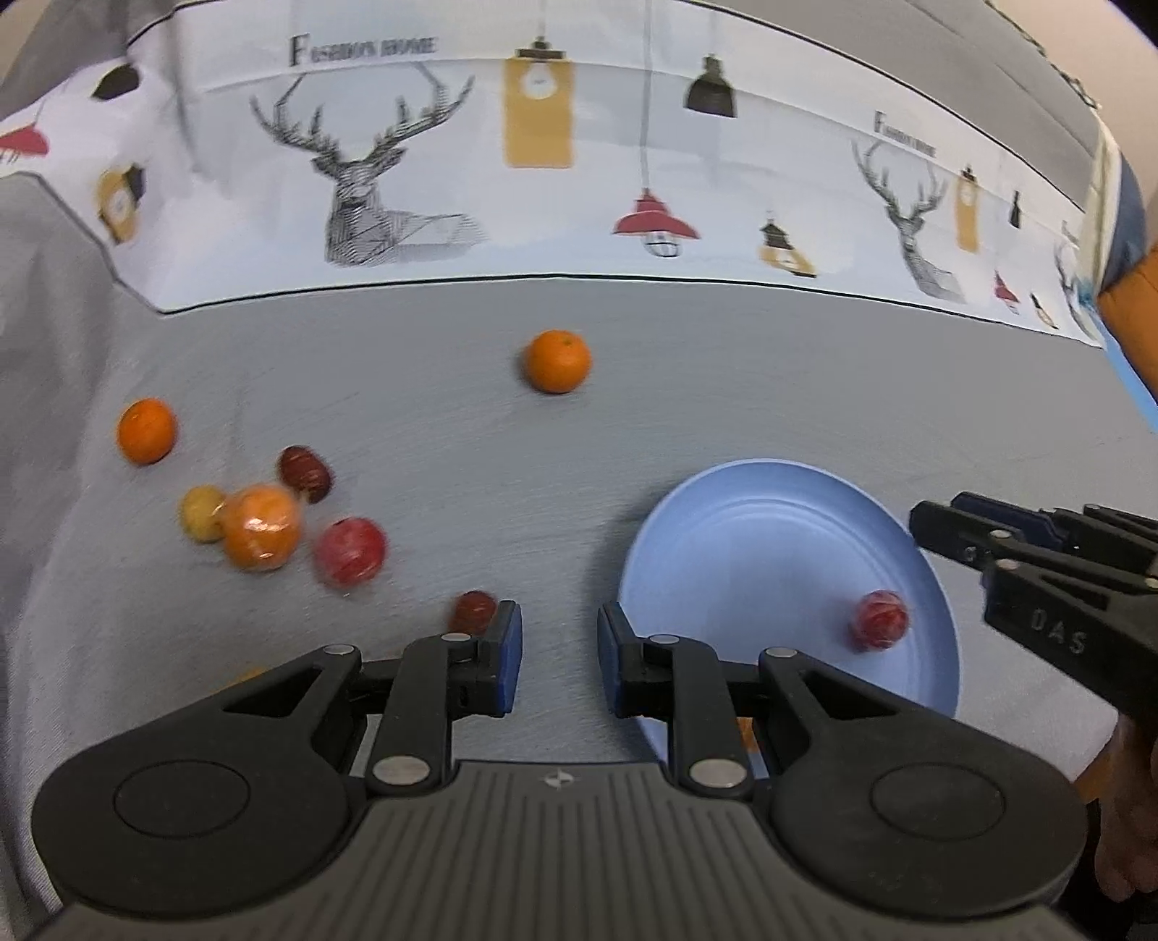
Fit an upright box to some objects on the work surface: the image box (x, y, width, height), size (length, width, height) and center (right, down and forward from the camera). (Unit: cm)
1. small yellow fruit: [179, 485, 48, 58], [2.4, 2.4, 2.6], [-17.9, 2.4, 21.7] cm

